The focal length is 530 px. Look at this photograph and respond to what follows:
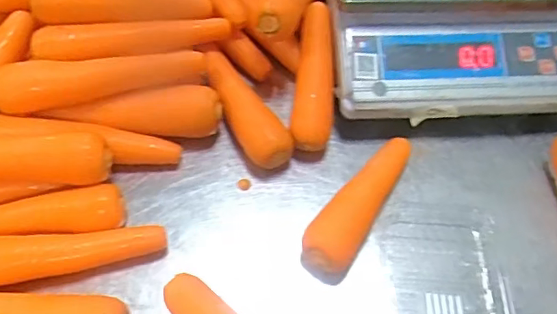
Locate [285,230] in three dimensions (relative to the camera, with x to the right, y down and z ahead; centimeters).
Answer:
(0.7, 7.1, 51.1)

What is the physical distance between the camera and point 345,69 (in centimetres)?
54.9

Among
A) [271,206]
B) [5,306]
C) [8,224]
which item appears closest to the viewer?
[5,306]

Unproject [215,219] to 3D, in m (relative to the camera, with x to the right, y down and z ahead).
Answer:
(-0.062, 0.061, 0.518)

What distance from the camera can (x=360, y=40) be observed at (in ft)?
1.829

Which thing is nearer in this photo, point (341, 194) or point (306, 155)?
point (341, 194)

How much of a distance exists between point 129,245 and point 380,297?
23.3 cm

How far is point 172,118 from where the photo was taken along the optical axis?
1.795 ft

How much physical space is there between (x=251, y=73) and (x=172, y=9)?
11.1 centimetres

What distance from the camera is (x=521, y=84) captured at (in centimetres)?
55.7

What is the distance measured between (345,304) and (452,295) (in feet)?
0.330

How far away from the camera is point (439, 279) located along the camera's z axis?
49.5 centimetres

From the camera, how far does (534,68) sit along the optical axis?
0.564 m

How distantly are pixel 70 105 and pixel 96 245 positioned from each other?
0.153m

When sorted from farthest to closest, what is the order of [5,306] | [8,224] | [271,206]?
[271,206] → [8,224] → [5,306]

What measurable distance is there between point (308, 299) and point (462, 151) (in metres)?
0.239

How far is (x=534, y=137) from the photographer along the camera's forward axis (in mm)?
593

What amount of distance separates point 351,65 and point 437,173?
5.68 inches

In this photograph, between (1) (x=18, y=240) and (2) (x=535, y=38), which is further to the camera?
(2) (x=535, y=38)

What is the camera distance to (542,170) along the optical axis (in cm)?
56.7

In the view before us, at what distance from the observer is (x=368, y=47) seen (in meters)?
0.558

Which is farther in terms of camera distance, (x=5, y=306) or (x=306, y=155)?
(x=306, y=155)

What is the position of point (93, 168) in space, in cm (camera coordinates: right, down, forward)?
(-16.8, 1.1, 48.2)
